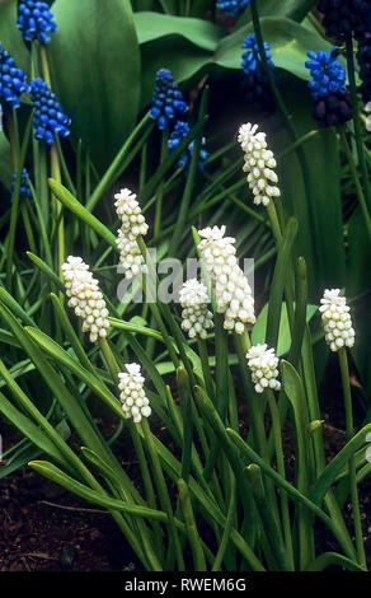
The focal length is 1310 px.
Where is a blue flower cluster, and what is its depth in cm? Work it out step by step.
Location: (257, 74)
Opposite edges: (250, 33), (263, 110)
Span in pixels = √((263 - 250)² + (110 - 33)²) = 78 px
True span ≈ 4.6 cm
Depth = focal length × true span / span in pixels = 1310 × 4.6 / 78 = 77.3 cm
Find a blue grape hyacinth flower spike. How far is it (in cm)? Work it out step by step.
Location: (328, 88)
Opposite edges: (320, 50), (336, 124)
Span in pixels = √((336 - 320)² + (124 - 50)²) = 76 px
True span ≈ 4.3 cm
Depth = focal length × true span / span in pixels = 1310 × 4.3 / 76 = 74.1 cm
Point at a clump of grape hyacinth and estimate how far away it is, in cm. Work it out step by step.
Location: (226, 279)
Opposite edges: (209, 227), (242, 333)
Span in pixels = √((242 - 209)² + (333 - 227)²) = 111 px
True span ≈ 4.8 cm
Depth = focal length × true span / span in pixels = 1310 × 4.8 / 111 = 56.6 cm
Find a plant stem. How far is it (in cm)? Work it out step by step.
Location: (351, 459)
Opposite edges: (343, 347), (361, 564)
Span in pixels = √((361 - 343)² + (564 - 347)²) = 218 px
True span ≈ 10.0 cm
Depth = focal length × true span / span in pixels = 1310 × 10.0 / 218 = 60.1 cm
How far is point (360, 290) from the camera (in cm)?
77.3
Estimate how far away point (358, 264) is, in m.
0.769
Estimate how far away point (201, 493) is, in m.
0.628
